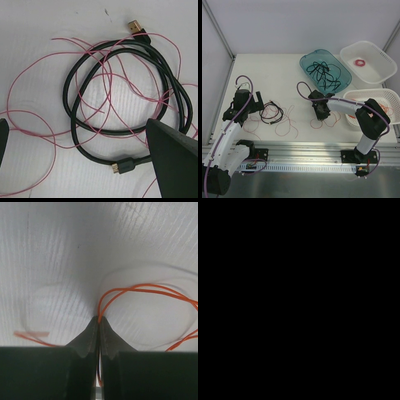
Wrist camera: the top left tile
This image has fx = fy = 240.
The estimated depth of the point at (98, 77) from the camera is 10.6 inches.
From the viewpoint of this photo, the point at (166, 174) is 4.7 inches away.
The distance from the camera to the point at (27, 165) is 10.3 inches.
